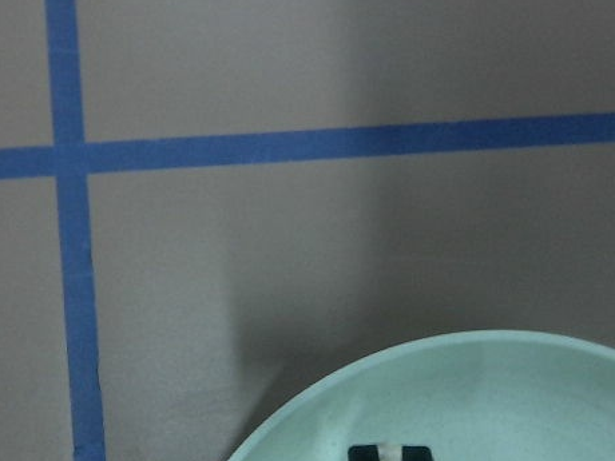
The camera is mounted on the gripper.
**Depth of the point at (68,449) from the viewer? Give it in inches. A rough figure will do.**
8 in.

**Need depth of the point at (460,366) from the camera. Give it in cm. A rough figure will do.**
18 cm.

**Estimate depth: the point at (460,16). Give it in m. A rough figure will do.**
0.20 m.

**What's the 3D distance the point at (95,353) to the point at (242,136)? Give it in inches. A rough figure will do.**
3 in.

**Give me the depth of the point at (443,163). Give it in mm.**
202 mm.

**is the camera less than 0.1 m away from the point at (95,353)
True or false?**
False.

